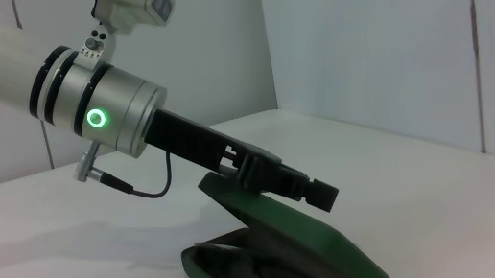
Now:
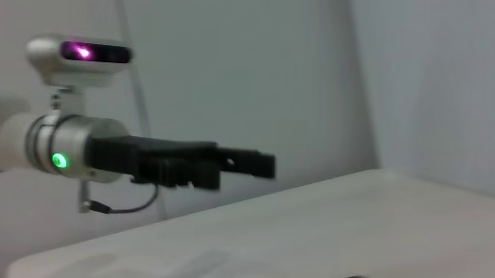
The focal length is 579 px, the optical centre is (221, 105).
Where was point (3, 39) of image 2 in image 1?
out of view
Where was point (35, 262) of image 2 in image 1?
out of view
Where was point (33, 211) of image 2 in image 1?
out of view
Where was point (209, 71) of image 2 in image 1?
hidden
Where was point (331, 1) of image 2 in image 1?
out of view
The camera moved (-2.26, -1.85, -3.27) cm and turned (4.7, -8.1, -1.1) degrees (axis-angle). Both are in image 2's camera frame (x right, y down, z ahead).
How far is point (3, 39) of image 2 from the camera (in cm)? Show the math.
In image 1: out of view, so can't triangulate
Estimated depth ≈ 78.2 cm
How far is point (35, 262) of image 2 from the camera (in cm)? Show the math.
In image 1: out of view, so can't triangulate
Estimated depth ≈ 76.3 cm
